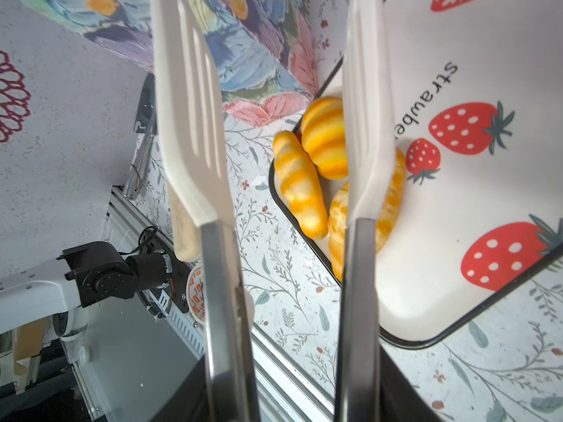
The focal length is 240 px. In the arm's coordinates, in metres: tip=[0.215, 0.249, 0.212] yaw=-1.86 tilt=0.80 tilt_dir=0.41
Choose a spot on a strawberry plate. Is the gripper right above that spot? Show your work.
Strawberry plate: pixel (515, 91)
Where the gripper would land: (293, 339)
Offset right in the picture: about 0.111 m
Offset up in the picture: about 0.154 m
Picture right, in the arm's axes = (cos(yaw), sin(yaw)) = (cos(-1.86), sin(-1.86)) = (-0.285, -0.958)
Picture up, in the arm's axes = (-sin(yaw), cos(yaw)) = (0.958, -0.285)
Move = offset right * picture right + offset up * picture up = 0.111 * (-0.285, -0.958) + 0.154 * (0.958, -0.285) = (0.116, -0.150) m
Goal = tip + move = (0.215, 0.249) + (0.116, -0.150) = (0.331, 0.099) m
Length of the move = sqrt(0.116^2 + (-0.150)^2) = 0.190 m
Lined up (within 0.02 m)? 0.190 >= 0.02, so no
